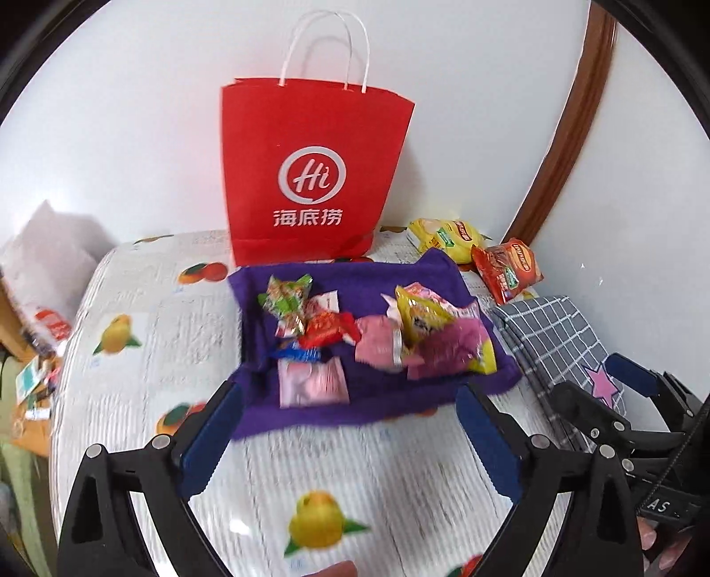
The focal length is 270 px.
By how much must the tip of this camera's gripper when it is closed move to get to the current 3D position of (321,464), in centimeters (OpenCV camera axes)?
(-2.9, 12.2, 11.1)

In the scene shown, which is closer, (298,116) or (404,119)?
(298,116)

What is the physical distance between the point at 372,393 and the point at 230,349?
6.91 inches

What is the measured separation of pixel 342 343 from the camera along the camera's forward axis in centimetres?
33.7

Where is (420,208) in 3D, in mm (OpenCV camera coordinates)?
(152, -212, 545)

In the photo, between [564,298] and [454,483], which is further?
[564,298]

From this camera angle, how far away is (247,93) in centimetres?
20.6

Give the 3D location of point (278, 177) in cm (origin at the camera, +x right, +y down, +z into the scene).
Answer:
(-8.8, -16.1, 30.2)

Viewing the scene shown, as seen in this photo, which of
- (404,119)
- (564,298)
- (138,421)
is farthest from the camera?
(564,298)

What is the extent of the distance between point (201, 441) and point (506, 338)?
17.36 inches

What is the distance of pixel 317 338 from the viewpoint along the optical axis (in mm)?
292

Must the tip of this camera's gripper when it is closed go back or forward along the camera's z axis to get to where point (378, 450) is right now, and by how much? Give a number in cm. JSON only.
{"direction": "forward", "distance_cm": 12.9}

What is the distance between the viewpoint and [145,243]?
39.8 centimetres

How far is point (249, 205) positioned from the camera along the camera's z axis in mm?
325

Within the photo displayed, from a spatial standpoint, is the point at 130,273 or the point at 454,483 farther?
the point at 130,273

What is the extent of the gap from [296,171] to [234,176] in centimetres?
7.8

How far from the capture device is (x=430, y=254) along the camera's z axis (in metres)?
0.444

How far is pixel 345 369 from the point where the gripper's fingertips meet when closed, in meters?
0.188

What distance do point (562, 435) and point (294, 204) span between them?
50.7 centimetres

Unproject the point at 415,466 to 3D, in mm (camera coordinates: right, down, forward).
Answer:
(70, 170, 252)

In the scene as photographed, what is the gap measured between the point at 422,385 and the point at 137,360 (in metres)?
0.362

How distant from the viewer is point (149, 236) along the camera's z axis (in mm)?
409

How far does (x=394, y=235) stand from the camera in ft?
1.755

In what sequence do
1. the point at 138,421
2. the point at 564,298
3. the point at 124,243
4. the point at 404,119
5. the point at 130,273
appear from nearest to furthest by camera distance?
1. the point at 138,421
2. the point at 404,119
3. the point at 130,273
4. the point at 124,243
5. the point at 564,298

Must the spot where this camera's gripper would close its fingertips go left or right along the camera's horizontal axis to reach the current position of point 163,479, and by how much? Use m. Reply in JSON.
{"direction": "left", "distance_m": 0.048}

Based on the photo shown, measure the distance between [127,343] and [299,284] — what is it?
253 millimetres

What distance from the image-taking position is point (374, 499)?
0.223 meters
